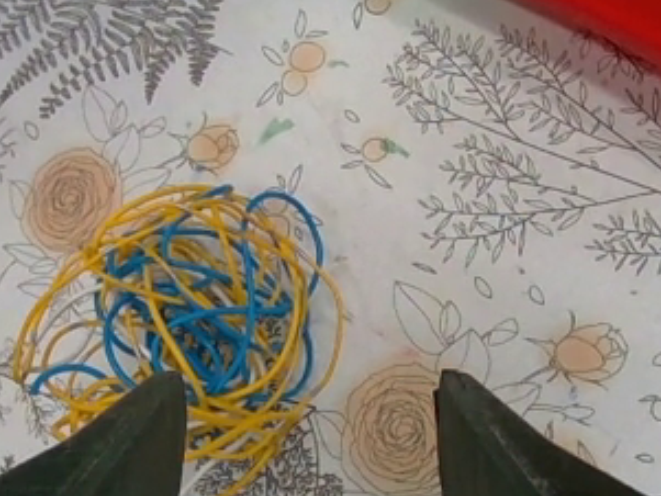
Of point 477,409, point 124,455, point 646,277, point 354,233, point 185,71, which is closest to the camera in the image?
point 124,455

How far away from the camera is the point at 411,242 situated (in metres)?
0.265

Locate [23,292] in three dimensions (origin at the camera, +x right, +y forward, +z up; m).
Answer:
(-0.110, 0.306, -0.016)

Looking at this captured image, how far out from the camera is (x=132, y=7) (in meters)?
0.323

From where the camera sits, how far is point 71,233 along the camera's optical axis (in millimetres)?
306

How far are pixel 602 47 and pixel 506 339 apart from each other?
0.093 m

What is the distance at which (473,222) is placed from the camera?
0.856ft

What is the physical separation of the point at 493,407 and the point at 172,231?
166mm

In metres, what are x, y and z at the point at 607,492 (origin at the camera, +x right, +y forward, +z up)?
(0.030, 0.093, -0.027)

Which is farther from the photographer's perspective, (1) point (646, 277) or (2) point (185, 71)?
(2) point (185, 71)

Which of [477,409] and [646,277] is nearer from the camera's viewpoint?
[477,409]

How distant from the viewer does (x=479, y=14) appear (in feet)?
0.912

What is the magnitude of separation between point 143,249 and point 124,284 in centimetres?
1.3

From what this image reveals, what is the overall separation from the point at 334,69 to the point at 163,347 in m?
0.107

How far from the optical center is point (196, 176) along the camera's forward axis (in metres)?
0.296

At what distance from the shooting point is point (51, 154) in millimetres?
318

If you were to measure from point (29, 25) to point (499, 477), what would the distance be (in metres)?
0.297

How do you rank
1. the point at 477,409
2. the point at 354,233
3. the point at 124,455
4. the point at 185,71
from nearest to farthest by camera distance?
1. the point at 124,455
2. the point at 477,409
3. the point at 354,233
4. the point at 185,71

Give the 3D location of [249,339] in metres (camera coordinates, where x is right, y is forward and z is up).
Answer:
(-0.024, 0.252, -0.027)

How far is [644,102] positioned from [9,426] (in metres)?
0.231

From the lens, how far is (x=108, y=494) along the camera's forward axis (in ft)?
0.309

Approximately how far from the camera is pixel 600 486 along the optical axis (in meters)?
0.095

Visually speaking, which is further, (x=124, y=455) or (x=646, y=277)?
(x=646, y=277)
